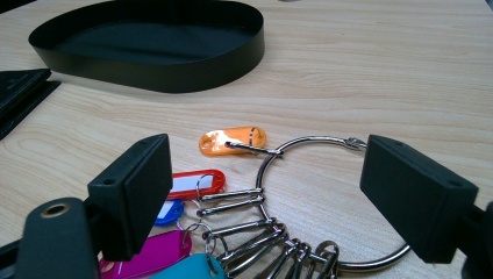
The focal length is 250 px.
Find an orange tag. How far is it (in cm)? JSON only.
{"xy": [250, 136], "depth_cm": 17.4}
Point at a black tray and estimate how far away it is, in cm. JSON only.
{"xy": [180, 45], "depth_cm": 30.4}
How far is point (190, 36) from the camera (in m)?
0.320
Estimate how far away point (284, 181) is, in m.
0.155
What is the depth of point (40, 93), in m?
0.252
